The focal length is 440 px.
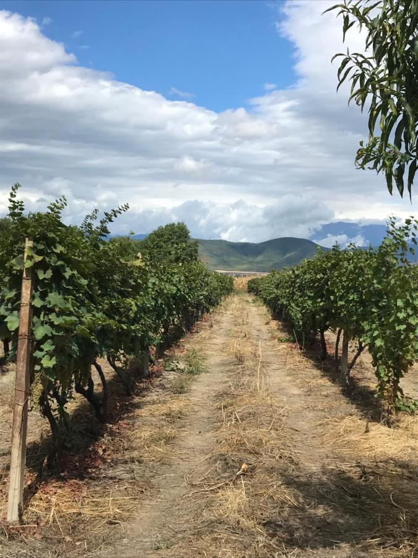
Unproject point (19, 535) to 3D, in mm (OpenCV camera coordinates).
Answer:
(-2012, 2726, 4625)

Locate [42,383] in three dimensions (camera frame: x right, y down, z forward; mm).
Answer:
(-1999, 1252, 5227)

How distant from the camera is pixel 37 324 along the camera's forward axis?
5031 mm

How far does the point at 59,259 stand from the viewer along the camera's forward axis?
530 cm

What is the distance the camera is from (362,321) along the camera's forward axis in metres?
9.47

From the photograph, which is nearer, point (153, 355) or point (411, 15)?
point (411, 15)

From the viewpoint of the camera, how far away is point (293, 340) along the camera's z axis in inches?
771

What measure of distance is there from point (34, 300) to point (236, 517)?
342 cm

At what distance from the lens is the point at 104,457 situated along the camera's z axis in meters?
6.82

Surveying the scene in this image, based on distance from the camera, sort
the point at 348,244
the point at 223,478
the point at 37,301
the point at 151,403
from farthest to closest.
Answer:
the point at 348,244, the point at 151,403, the point at 223,478, the point at 37,301

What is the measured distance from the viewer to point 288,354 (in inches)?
637

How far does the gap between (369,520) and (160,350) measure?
12.0 metres

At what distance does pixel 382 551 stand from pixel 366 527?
0.55 meters

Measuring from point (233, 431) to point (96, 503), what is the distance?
307 centimetres

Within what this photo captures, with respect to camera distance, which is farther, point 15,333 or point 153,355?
point 153,355

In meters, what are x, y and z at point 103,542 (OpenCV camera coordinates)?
(-1.12, 2.79, 4.62)

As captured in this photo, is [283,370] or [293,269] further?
[293,269]

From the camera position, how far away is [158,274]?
13078 mm

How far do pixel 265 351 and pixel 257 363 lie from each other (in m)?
3.08

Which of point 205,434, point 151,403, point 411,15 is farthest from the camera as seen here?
point 151,403

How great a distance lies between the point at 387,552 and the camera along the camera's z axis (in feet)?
14.1

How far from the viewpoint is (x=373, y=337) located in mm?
8344

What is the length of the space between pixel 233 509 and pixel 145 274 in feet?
19.5
